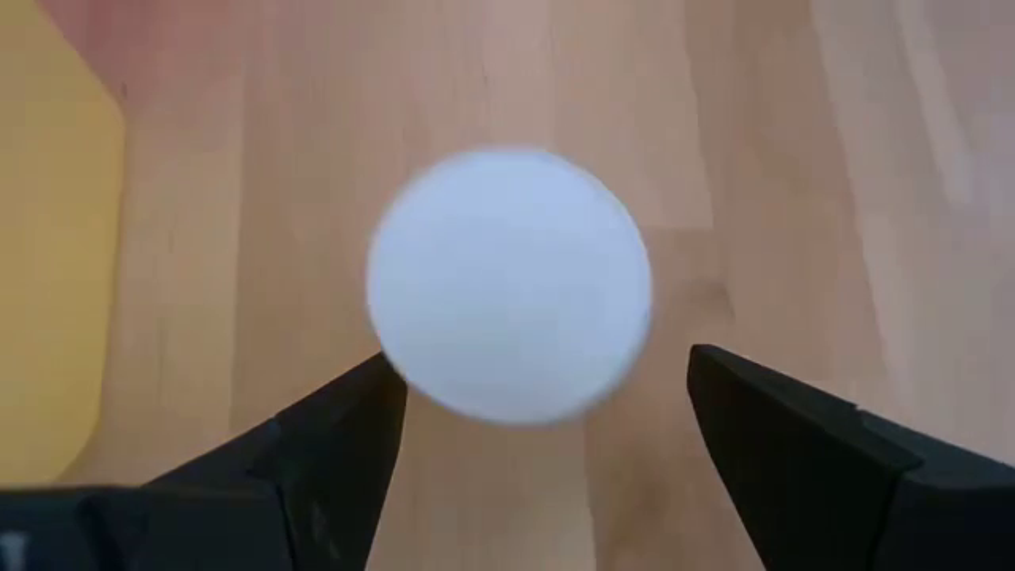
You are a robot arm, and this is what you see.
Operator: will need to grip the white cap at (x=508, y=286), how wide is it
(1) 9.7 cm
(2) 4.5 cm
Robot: 2
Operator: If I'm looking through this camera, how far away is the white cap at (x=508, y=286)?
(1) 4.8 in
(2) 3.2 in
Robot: 2
